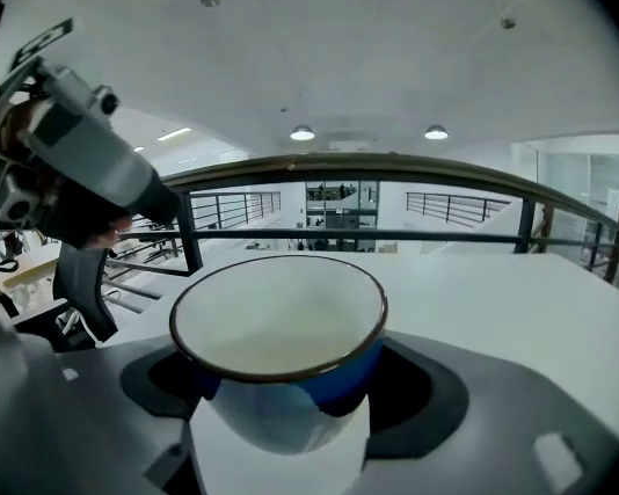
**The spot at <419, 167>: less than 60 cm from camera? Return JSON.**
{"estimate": true}

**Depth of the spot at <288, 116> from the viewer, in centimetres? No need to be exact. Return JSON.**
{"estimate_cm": 366}

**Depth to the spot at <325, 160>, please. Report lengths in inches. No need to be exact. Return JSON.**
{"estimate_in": 18}

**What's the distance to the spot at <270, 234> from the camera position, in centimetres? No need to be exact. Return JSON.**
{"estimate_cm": 56}

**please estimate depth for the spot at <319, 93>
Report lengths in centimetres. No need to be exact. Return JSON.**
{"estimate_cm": 300}

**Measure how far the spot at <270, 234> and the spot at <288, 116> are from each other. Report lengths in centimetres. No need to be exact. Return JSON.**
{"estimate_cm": 444}

